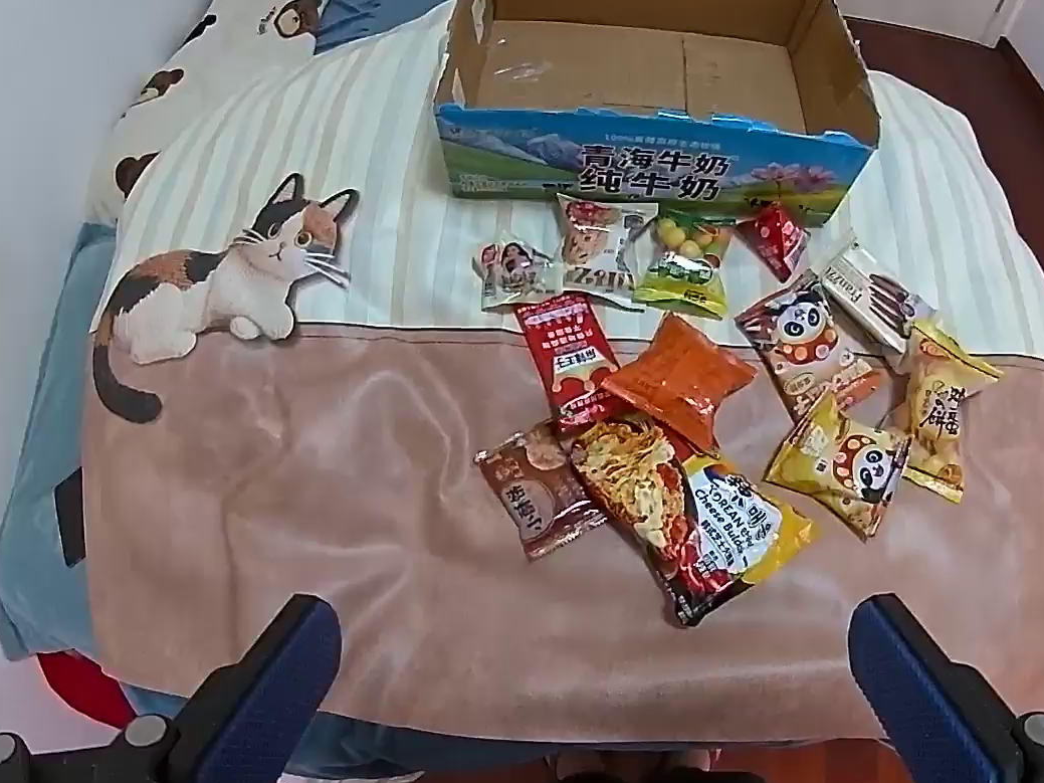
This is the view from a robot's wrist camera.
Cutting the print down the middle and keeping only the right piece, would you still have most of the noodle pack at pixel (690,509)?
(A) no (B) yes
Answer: (B) yes
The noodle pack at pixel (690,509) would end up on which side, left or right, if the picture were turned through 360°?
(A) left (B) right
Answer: (B) right
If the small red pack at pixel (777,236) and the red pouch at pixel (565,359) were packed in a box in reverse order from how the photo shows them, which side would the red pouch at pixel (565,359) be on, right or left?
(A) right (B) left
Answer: (A) right
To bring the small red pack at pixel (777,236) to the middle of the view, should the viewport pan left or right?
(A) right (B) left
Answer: (A) right
